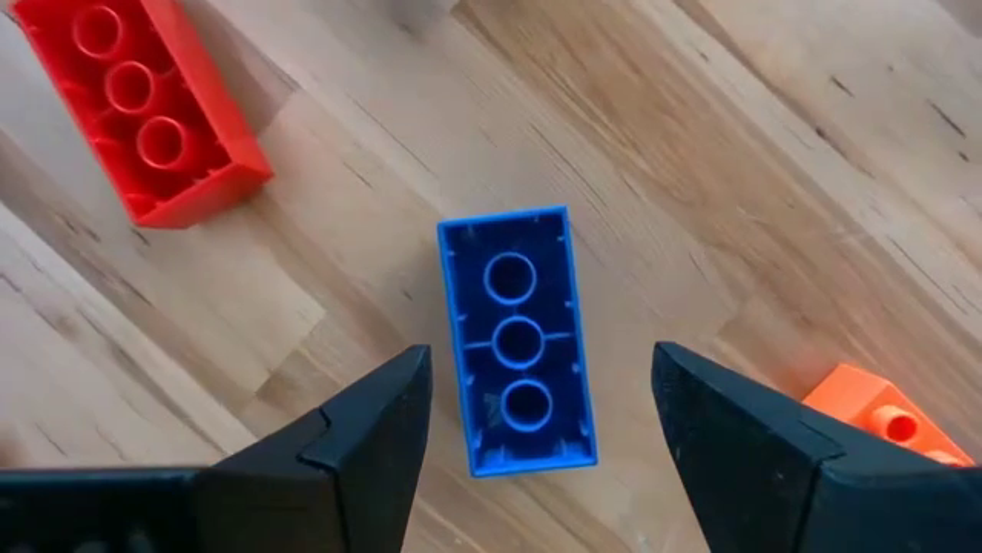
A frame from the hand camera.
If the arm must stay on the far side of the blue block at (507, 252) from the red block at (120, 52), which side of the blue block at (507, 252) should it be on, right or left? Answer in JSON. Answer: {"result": "right"}
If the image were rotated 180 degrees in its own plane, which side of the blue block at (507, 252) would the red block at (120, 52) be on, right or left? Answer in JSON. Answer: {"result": "right"}
